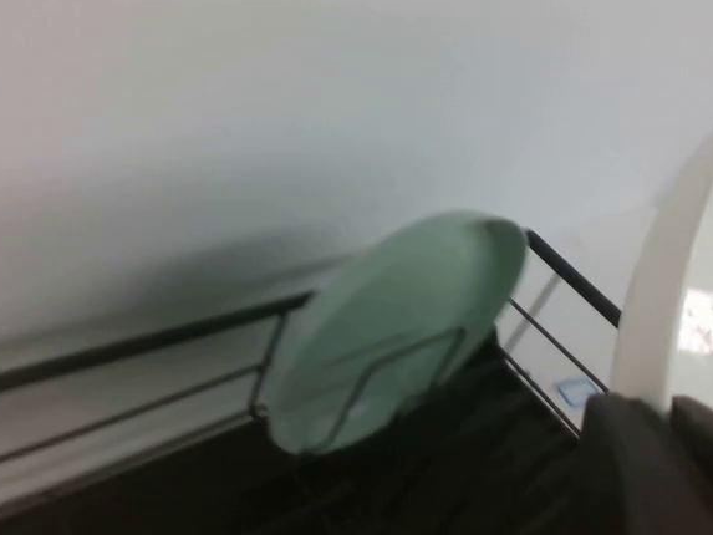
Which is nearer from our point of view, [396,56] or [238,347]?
[396,56]

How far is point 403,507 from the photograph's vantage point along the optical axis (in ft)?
1.62

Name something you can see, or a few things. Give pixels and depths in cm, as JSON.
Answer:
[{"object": "mint-green plate", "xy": [393, 332], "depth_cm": 46.2}]

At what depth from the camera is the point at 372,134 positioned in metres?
0.45

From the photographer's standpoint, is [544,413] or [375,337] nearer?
[375,337]

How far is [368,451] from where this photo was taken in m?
0.51

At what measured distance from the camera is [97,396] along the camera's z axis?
0.47 metres

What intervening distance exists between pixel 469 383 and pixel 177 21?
1.246ft

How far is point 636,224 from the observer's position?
78.1cm

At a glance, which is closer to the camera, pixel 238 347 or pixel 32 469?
pixel 32 469

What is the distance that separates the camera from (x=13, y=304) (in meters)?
0.38

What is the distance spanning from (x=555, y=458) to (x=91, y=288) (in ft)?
1.20

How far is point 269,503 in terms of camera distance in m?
0.46

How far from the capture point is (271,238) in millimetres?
464

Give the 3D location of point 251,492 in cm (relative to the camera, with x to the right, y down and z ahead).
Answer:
(-6.3, 13.6, 45.9)

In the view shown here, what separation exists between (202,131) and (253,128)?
0.03 m

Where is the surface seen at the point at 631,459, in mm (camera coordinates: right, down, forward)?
(33, 23, 90)

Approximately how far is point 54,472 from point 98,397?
5.3 centimetres
